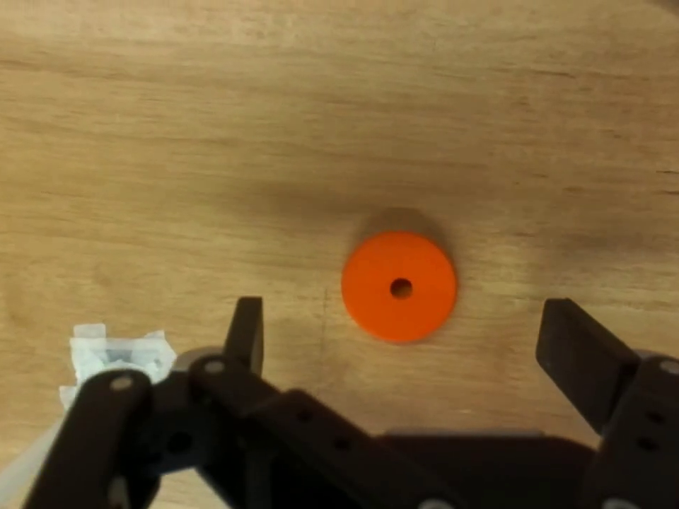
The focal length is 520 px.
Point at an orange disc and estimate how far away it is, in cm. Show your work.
Location: (397, 273)
Opposite edges: (359, 246), (438, 326)
Span in pixels = sqrt((438 - 359)**2 + (326 - 246)**2) = 112 px
True span ~ 3.7 cm
Distance from the camera = focal length * true span / span in pixels = 520 * 3.7 / 112 = 17.2 cm
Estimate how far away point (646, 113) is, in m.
0.160
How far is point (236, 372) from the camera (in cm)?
11.3
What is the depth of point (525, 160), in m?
0.167
